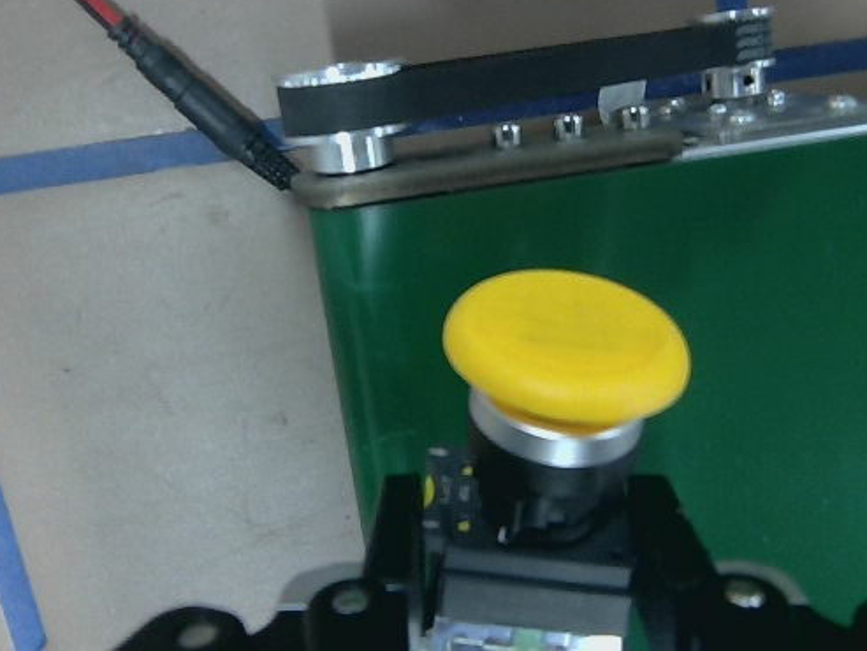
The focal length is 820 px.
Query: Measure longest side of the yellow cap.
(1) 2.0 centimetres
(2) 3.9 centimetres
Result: (2)
